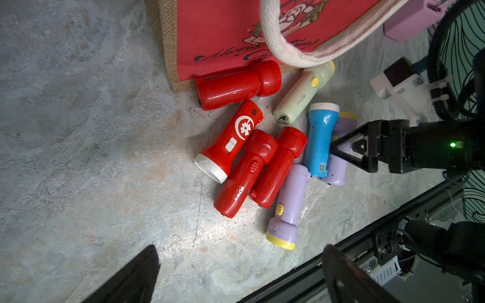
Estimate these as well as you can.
distance gripper fingertips→the lilac plastic flashlight seen at column 282, row 231? about 17.4 centimeters
